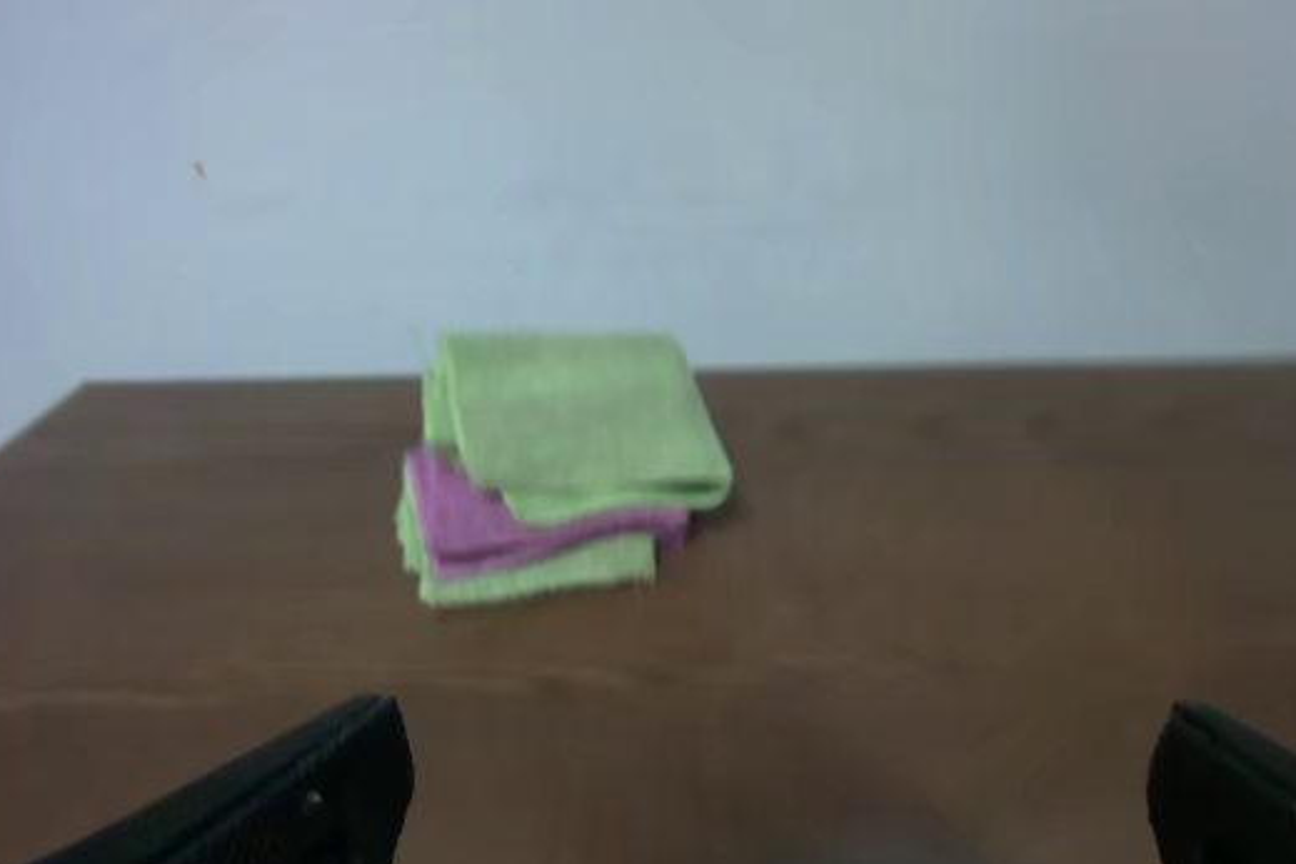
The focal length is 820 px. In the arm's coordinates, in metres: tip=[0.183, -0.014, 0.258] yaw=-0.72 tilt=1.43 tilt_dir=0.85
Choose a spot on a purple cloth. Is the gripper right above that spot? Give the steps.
Purple cloth: at (480, 540)
Spot straight below the gripper: below the image
Offset right in the image ≈ -0.162 m
Offset up in the image ≈ 0.292 m
Image right, in the arm's axes = (cos(yaw), sin(yaw)) = (cos(-0.72), sin(-0.72)) = (0.752, -0.659)
Image up, in the arm's axes = (-sin(yaw), cos(yaw)) = (0.659, 0.752)
Move = offset right · image right + offset up · image up = -0.162 · (0.752, -0.659) + 0.292 · (0.659, 0.752) = (0.071, 0.326) m
New position = tip + move = (0.183, -0.014) + (0.071, 0.326) = (0.254, 0.312) m
Length of the move = √(0.071² + 0.326²) = 0.334 m
Lined up (within 0.02 m)? 0.334 ≥ 0.02, so no
